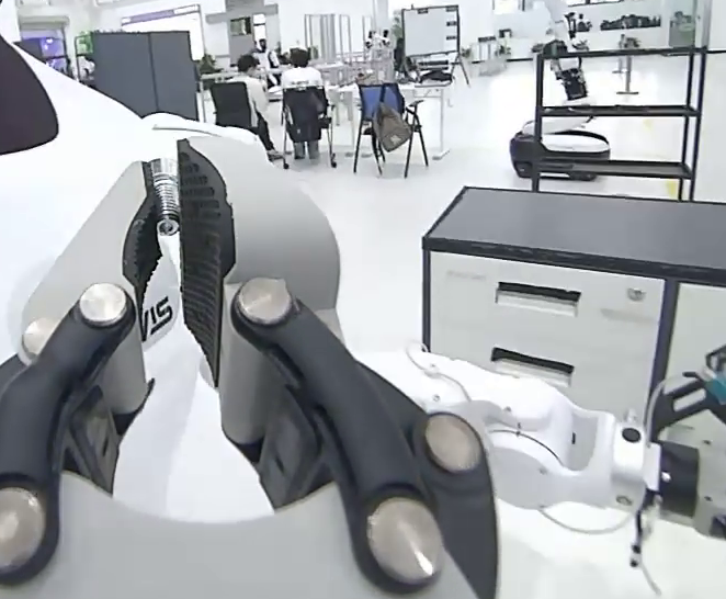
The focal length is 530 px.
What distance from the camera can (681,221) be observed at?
108.5 cm

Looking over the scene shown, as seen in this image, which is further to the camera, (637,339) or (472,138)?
(472,138)

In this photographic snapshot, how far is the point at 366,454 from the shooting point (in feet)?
0.243

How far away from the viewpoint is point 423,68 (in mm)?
6150

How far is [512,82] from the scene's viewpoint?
6.143m

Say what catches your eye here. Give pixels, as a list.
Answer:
- small threaded bolt (166,189)

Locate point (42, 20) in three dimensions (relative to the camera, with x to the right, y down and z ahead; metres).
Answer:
(-3.779, -3.239, 5.118)

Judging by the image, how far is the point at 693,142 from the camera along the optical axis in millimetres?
3116

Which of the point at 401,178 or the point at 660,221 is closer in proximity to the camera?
the point at 660,221

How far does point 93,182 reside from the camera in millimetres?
239

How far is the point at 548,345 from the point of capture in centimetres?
104.3

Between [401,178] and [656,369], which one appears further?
[401,178]

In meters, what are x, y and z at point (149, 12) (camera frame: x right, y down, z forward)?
(-2.672, -3.598, 5.822)

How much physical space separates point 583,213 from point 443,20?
19.738 feet

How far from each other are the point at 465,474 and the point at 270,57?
6.905m

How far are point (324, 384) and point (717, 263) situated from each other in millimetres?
990

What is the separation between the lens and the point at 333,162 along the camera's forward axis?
17.945ft

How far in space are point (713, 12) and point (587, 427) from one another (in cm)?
735.2
